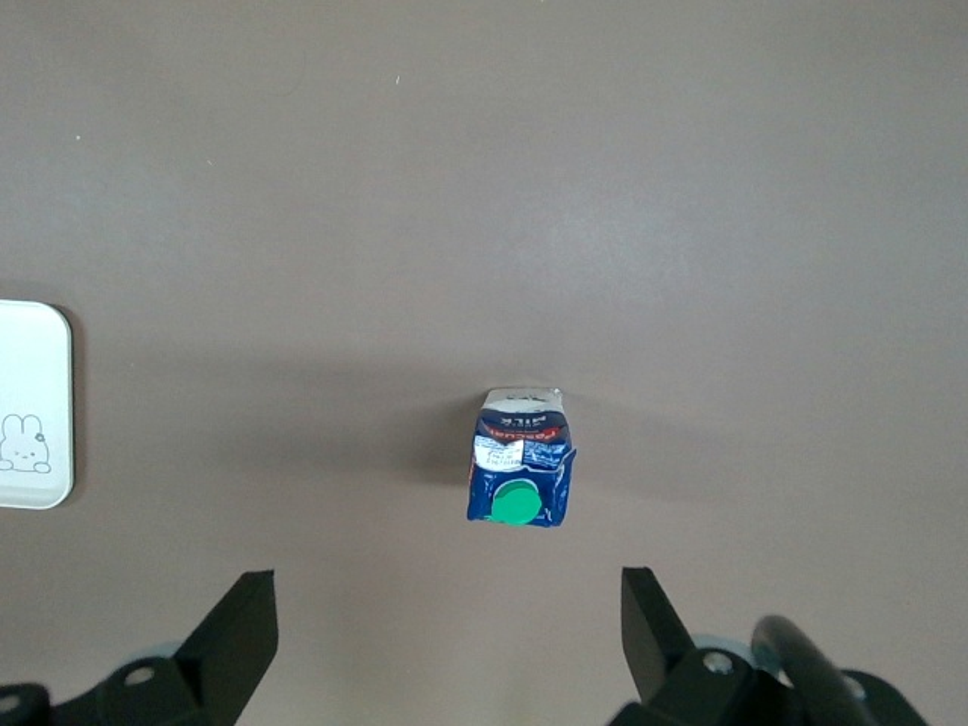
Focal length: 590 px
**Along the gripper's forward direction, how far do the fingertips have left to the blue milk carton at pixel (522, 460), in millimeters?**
Still 228 millimeters.

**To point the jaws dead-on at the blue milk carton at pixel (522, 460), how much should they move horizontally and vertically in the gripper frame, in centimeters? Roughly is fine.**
It's 4 centimeters right and 3 centimeters down.

